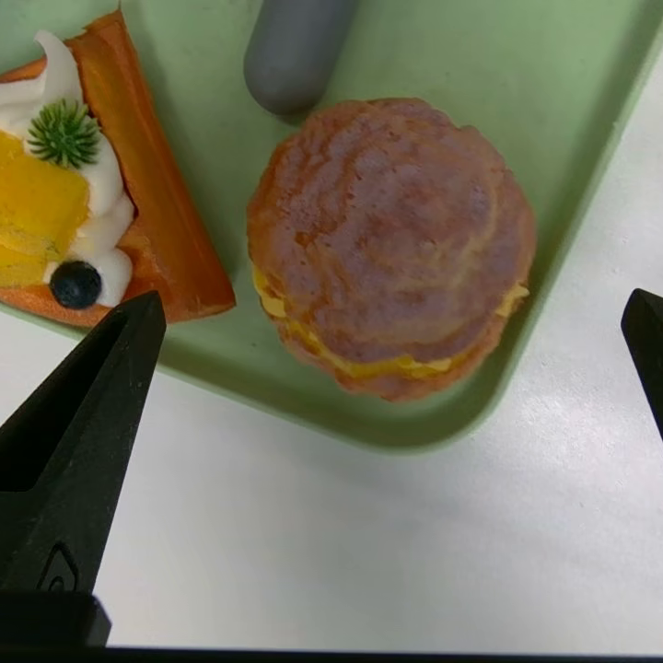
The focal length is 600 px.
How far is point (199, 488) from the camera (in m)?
0.212
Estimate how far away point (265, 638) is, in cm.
22.3
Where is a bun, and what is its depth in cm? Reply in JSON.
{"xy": [389, 244], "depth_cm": 12.8}
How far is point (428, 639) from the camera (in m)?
0.213
